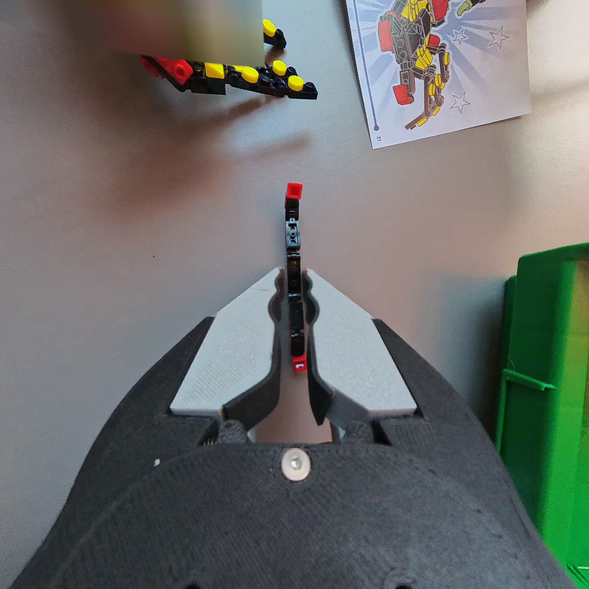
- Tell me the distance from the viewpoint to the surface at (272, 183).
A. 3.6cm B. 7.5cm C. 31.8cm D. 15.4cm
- D.
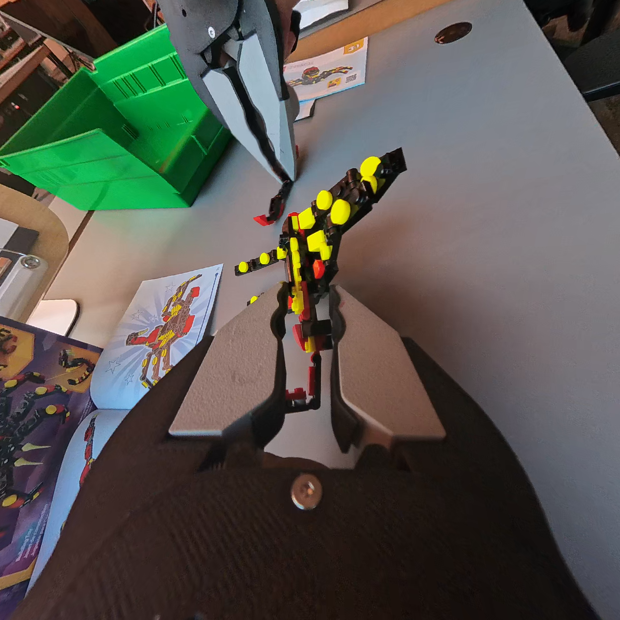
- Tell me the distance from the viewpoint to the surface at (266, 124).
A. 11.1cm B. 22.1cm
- B.
